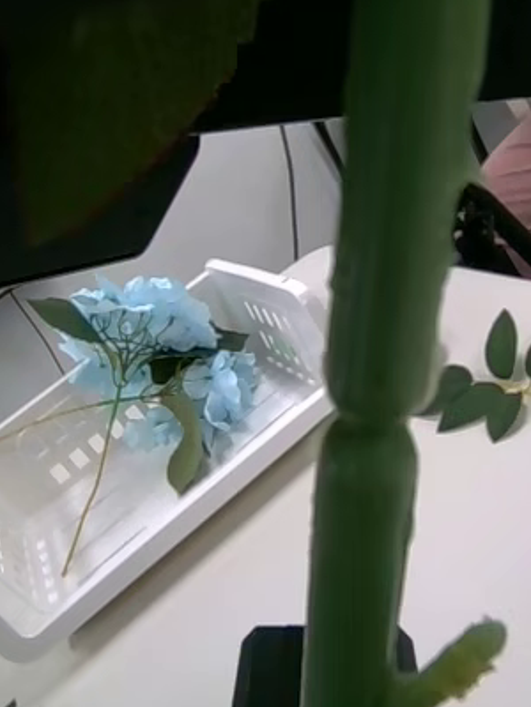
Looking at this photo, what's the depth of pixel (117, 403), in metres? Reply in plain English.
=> Pixel (117, 403) sits 0.728 metres from the camera.
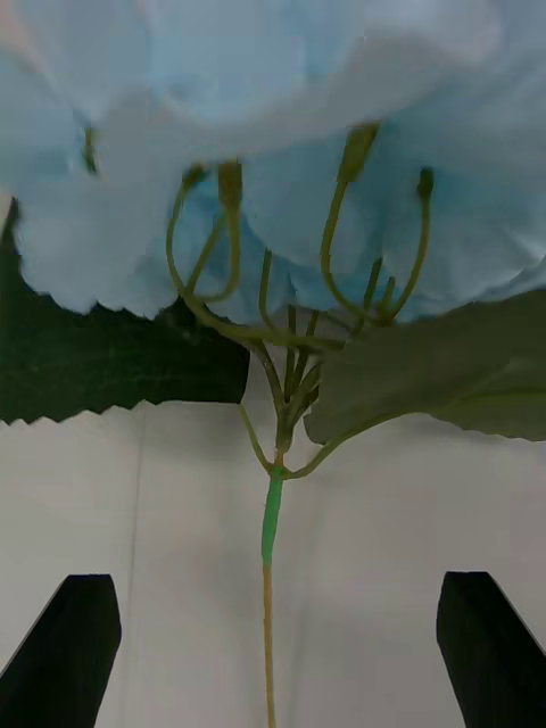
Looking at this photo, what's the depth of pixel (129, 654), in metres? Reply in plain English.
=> Pixel (129, 654) sits 0.182 metres from the camera.
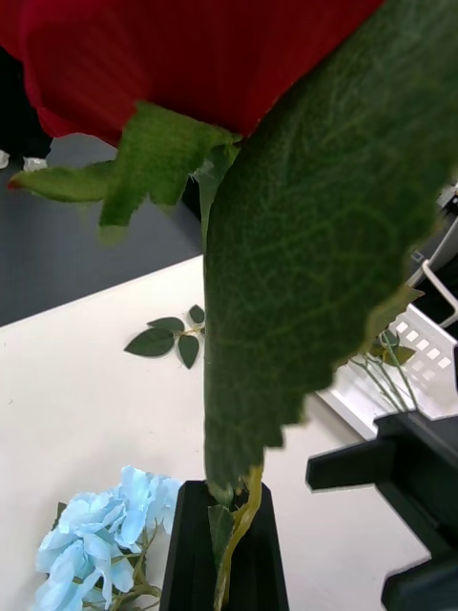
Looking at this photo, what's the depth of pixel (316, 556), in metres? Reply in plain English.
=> Pixel (316, 556) sits 0.439 metres from the camera.
